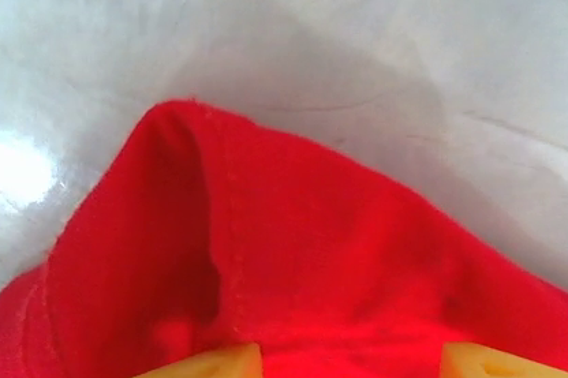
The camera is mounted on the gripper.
Which vertical line of a 3x3 composition grid lies closer to the bright glare: right or left?
(a) right
(b) left
b
If this photo were rotated 90 degrees clockwise, would the bright glare end up nearer the bottom or top?
(a) bottom
(b) top
b
